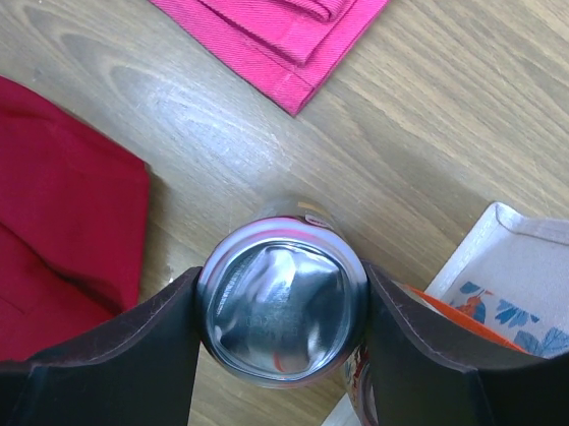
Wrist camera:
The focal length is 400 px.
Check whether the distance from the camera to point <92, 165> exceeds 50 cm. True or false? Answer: False
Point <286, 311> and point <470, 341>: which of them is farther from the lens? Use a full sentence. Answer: Between point <286, 311> and point <470, 341>, the more distant from the lens is point <286, 311>.
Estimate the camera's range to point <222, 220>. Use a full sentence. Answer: Relative to the camera, point <222, 220> sits at a depth of 26.7 cm.
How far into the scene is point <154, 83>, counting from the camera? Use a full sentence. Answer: The estimated depth of point <154, 83> from the camera is 26.1 cm.
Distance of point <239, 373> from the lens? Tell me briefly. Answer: Point <239, 373> lies at roughly 12.3 cm from the camera.
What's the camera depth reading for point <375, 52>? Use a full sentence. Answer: As far as I can tell, point <375, 52> is 26.2 cm from the camera.
